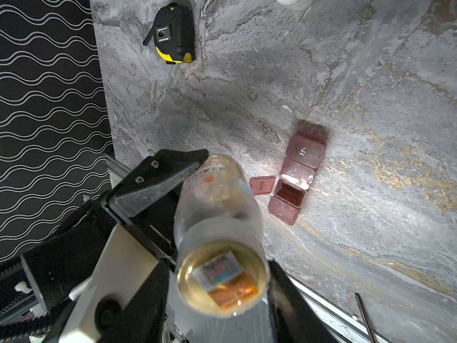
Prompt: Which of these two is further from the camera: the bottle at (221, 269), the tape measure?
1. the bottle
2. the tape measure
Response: 2

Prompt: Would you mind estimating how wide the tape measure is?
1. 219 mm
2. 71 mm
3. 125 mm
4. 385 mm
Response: 2

